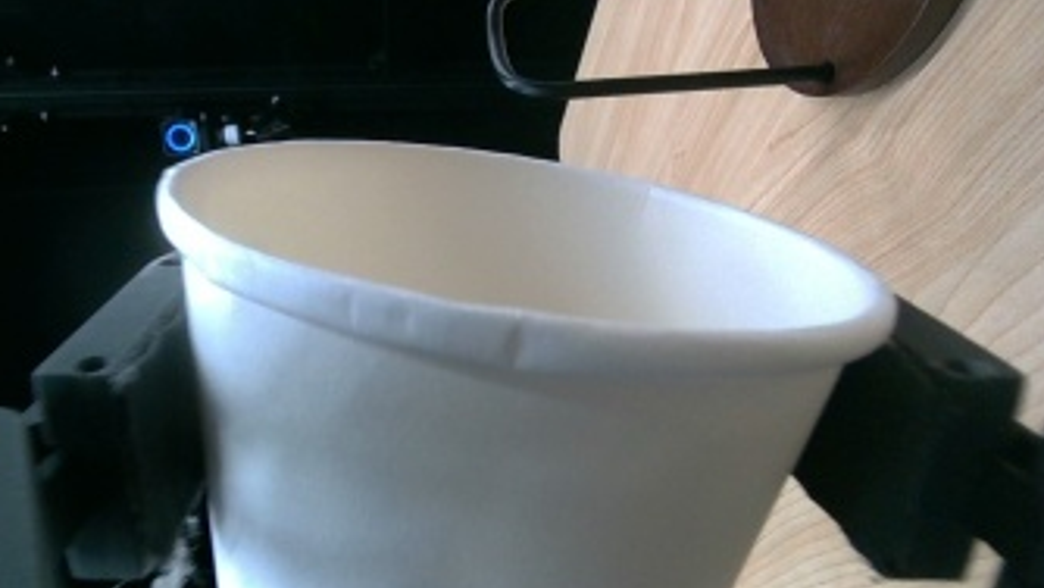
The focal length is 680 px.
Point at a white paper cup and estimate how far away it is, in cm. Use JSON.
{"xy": [523, 348], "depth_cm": 4.9}
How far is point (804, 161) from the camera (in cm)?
28.0
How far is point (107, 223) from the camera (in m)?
1.40
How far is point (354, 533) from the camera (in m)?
0.06
